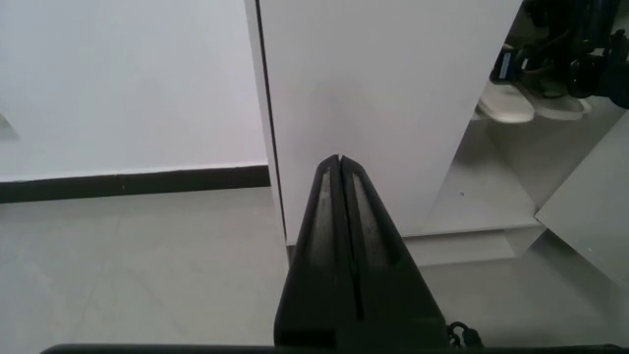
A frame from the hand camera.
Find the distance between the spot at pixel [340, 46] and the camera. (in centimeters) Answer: Estimated at 27.8 centimeters.
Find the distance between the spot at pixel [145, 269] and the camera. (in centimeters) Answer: Estimated at 61.7 centimeters.
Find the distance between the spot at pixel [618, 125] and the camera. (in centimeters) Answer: Estimated at 39.4 centimeters.
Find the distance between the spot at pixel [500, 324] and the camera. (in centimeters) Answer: Estimated at 55.6 centimeters.
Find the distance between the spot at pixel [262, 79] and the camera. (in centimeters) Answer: Estimated at 29.2 centimeters.
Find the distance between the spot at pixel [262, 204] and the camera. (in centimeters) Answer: Estimated at 70.4 centimeters.
